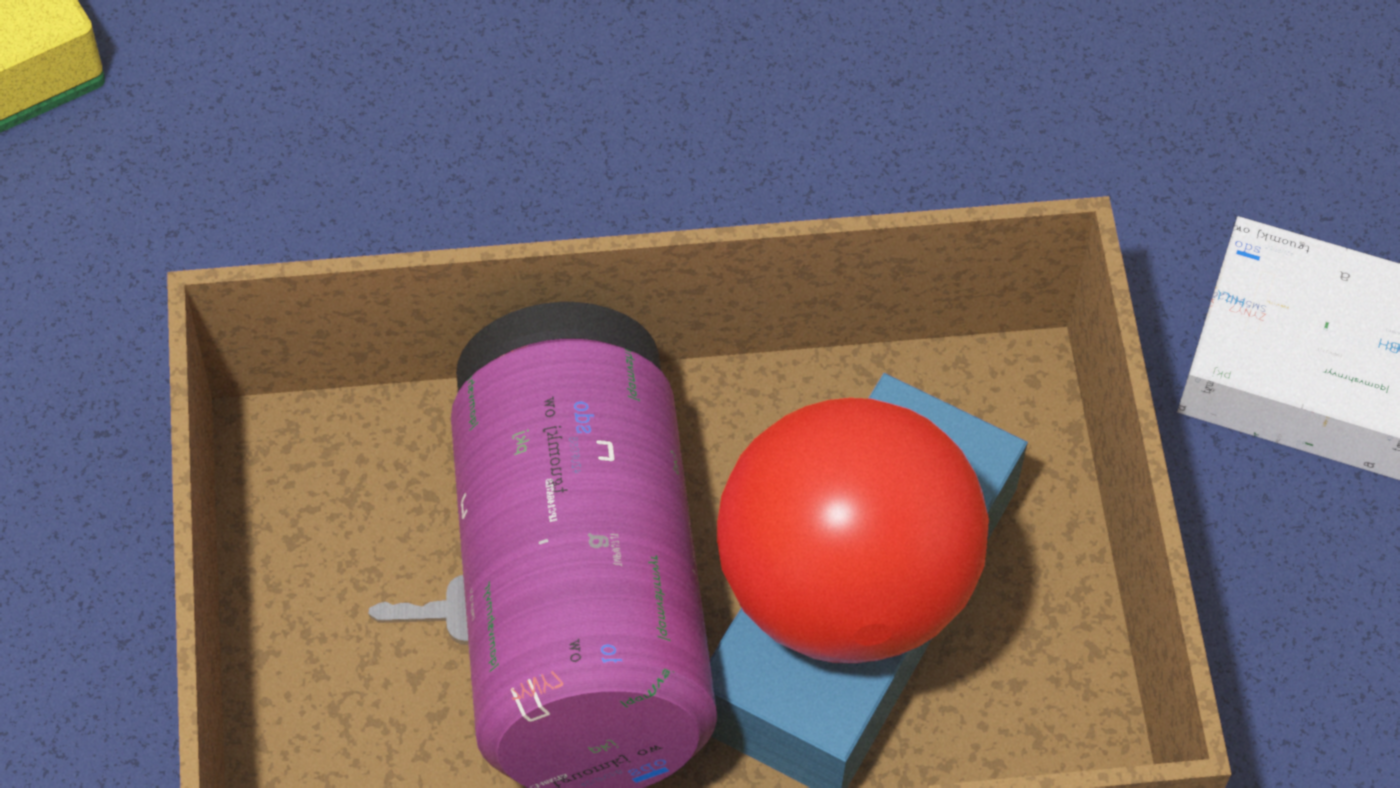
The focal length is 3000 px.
[INFO] range to the jar seen at 577,553: 88.2 cm
[INFO] pixel 745,417 observed depth: 100.1 cm
[INFO] pixel 1227,420 z distance from camera: 100.2 cm
[INFO] more distant: pixel 788,529 or pixel 723,456: Pixel 723,456
[INFO] est. distance pixel 554,272 to the jar seen at 577,553: 11.3 cm
[INFO] true distance pixel 1227,420 to pixel 788,529: 20.8 cm
[INFO] camera range to pixel 671,450: 92.9 cm
[INFO] depth of pixel 1288,474: 99.8 cm
